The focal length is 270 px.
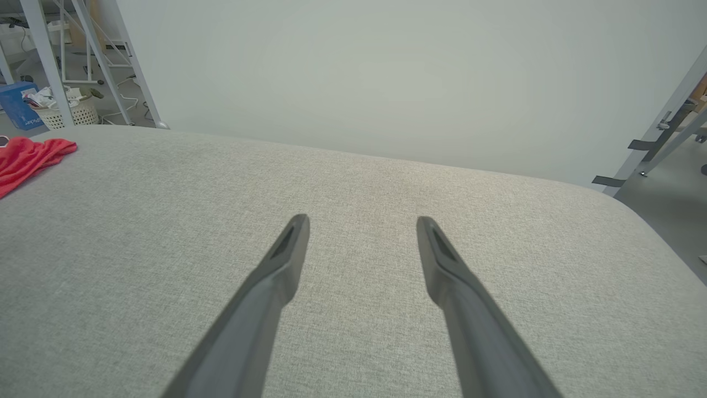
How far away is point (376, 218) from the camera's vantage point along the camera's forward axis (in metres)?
0.322

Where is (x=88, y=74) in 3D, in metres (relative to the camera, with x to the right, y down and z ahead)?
(-1.913, -0.896, 1.885)

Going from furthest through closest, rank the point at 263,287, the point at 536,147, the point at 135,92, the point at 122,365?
the point at 135,92, the point at 536,147, the point at 122,365, the point at 263,287

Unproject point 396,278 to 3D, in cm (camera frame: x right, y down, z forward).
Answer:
(4.2, 7.6, 25.8)

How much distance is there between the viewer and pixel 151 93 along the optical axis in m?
0.746

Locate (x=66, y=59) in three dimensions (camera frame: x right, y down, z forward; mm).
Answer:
(-2344, -1134, 2095)

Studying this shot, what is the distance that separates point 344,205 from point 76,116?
61.54 inches

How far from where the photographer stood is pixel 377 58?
54.9 cm

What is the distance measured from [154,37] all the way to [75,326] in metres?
0.704

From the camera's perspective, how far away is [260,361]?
66 millimetres

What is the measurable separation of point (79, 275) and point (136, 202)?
103mm

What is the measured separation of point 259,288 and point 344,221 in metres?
0.239

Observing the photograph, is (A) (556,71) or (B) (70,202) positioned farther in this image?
(A) (556,71)

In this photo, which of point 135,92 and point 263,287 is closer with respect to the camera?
point 263,287

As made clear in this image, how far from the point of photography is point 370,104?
61.1 centimetres

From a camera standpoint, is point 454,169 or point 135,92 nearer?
point 454,169

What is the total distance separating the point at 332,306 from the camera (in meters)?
0.233

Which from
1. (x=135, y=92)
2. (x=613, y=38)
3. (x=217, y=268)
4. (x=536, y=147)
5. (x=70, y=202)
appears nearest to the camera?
(x=217, y=268)

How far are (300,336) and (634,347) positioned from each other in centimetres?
28.5

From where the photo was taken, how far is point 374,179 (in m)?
0.393

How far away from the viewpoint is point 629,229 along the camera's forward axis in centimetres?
35.4

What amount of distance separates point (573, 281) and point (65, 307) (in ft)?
1.549

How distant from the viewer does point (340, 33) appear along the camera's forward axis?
53.8 centimetres
